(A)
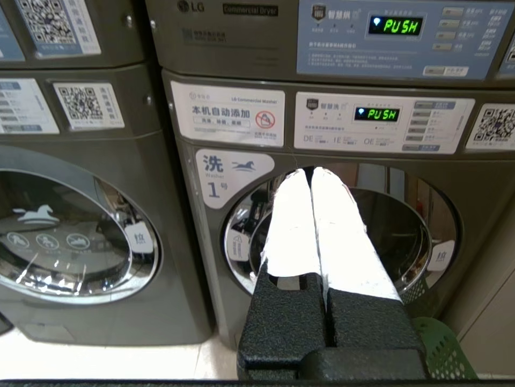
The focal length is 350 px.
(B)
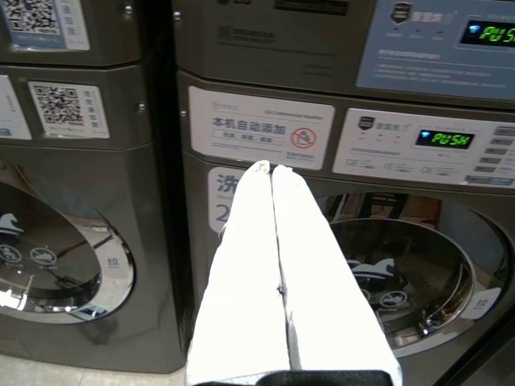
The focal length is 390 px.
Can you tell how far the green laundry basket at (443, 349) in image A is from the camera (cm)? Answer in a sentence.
From the lens, the green laundry basket at (443, 349) in image A is about 92.8 cm away.
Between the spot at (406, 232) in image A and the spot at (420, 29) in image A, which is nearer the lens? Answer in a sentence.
Weighing the spot at (420, 29) in image A against the spot at (406, 232) in image A for camera distance, the nearer is the spot at (420, 29) in image A.
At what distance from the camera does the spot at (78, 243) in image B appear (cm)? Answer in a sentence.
Along the camera's viewing axis, the spot at (78, 243) in image B is 76.5 cm out.
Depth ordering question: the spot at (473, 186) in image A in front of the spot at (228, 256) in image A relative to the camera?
Yes
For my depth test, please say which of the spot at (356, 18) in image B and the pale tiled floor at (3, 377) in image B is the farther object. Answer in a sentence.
Comparing the pale tiled floor at (3, 377) in image B and the spot at (356, 18) in image B, the more distant object is the pale tiled floor at (3, 377) in image B.
